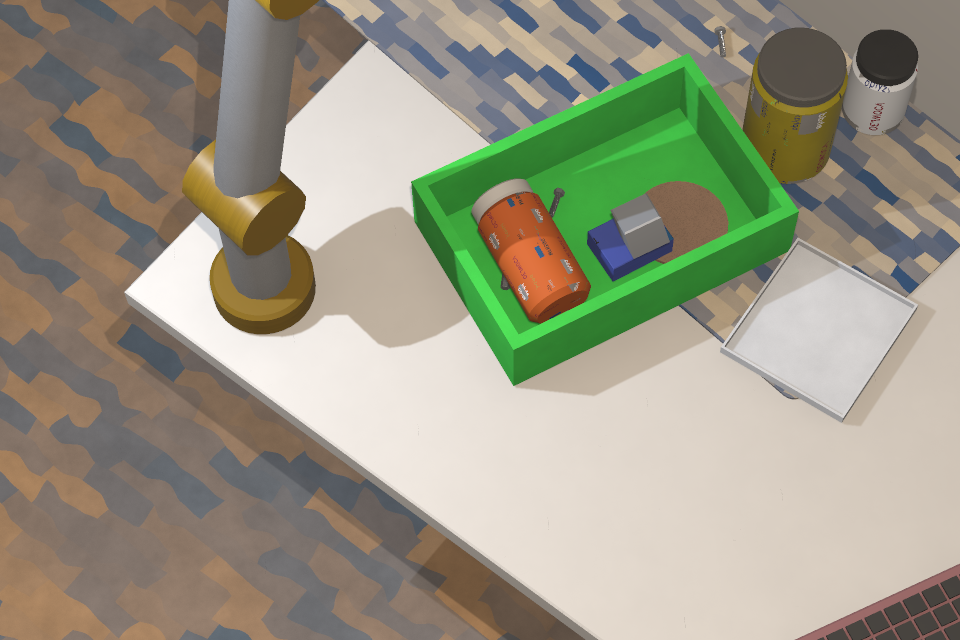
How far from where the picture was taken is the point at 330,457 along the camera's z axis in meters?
2.996

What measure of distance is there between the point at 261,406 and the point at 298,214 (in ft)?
3.740

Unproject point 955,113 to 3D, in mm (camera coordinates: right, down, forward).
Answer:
(574, -249, 2631)

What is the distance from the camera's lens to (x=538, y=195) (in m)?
2.047

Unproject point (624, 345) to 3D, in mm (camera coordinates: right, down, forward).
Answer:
(135, 24, 2040)

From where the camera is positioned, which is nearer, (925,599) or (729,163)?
(925,599)

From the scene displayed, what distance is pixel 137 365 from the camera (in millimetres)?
3065

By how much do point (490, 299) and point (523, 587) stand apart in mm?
261

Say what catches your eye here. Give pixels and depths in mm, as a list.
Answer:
- block (640, 225): 2003 mm

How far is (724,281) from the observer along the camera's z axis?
2.063 meters

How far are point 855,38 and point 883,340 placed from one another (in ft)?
2.369

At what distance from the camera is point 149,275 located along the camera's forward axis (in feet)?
6.828

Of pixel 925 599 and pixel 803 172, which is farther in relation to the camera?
pixel 803 172

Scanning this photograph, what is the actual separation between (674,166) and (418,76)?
27.3cm

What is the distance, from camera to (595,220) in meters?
2.095

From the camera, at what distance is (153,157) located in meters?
3.222

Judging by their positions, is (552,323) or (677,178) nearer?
(552,323)

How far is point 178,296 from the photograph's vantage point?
6.792 feet
